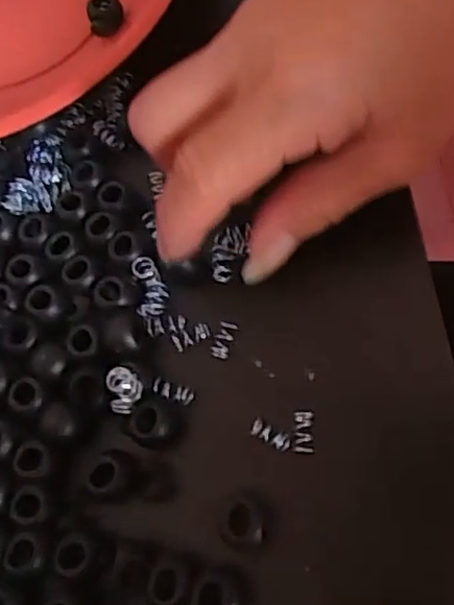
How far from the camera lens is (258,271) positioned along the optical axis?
8.67 inches

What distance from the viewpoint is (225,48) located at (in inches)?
7.90

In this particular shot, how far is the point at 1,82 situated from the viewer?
0.985ft

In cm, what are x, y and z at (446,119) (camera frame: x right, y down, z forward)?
(6.8, -5.7, 19.0)

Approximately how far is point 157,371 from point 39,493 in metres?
0.05

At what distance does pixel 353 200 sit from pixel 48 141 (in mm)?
139

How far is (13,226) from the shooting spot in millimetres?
264

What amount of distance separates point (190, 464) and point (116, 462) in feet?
0.08

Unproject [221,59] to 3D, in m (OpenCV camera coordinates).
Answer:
(-0.002, -0.076, 0.197)

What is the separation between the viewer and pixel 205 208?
0.20 meters

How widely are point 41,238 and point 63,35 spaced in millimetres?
107

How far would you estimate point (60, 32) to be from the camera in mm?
300

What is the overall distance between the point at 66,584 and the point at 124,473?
3.3 cm

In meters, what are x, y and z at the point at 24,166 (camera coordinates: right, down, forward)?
(-0.083, -0.057, 0.276)

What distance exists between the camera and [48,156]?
0.897 feet

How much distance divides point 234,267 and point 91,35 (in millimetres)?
137

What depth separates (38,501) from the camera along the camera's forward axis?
0.23m

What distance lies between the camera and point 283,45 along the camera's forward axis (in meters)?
0.18
